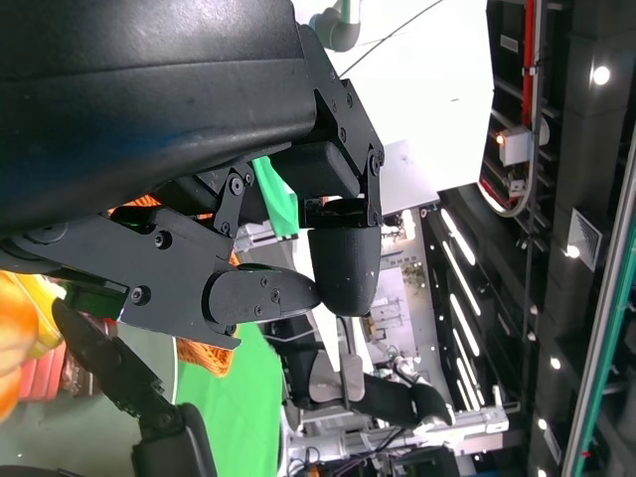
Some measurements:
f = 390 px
Can you tell how far the spot at (560, 85) is from the camera?

roughly 383 centimetres

Can you tell how far the spot at (620, 237) is from the camera?

roughly 306 centimetres

Can you tell how far the spot at (409, 30) is from the camera?

roughly 173 centimetres

Can you tell how far the spot at (325, 22) is from the camera?

roughly 140 centimetres

